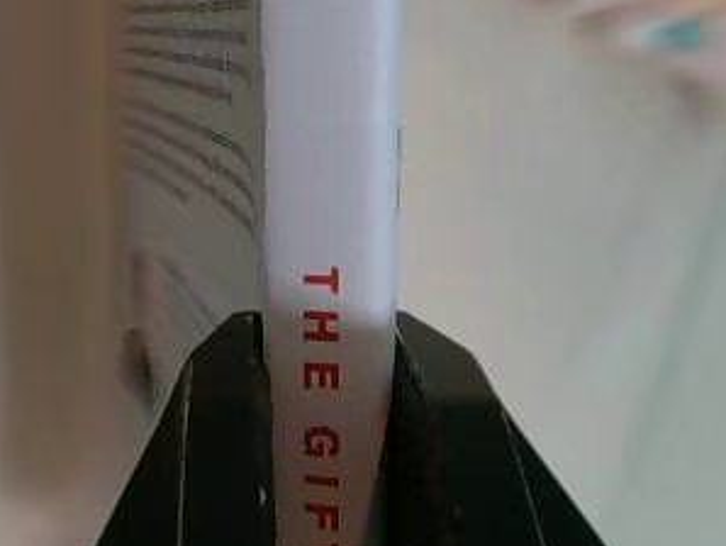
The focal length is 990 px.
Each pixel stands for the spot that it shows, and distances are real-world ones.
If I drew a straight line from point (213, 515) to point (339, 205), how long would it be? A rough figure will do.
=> 1 inch.
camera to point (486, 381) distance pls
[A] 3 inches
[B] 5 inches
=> A
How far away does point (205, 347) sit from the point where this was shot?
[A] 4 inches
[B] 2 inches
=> A
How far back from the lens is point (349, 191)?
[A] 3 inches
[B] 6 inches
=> A
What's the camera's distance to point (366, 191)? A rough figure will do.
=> 3 inches.
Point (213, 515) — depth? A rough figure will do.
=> 3 inches.
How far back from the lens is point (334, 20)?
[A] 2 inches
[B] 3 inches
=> B
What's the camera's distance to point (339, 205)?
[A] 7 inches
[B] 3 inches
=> B
